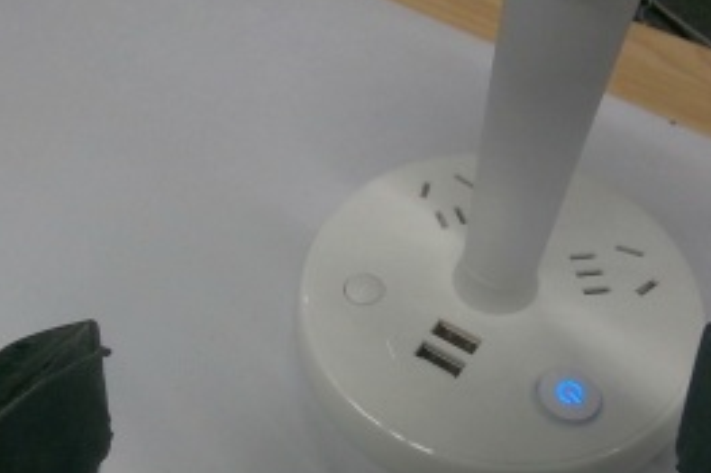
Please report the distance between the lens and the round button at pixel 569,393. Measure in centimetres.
Roughly 14.9 centimetres.
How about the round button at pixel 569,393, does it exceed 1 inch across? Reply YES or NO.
NO.
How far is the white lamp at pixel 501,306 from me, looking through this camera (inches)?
Roughly 6.4 inches.
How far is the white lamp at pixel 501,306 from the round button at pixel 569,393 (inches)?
Roughly 1.1 inches.
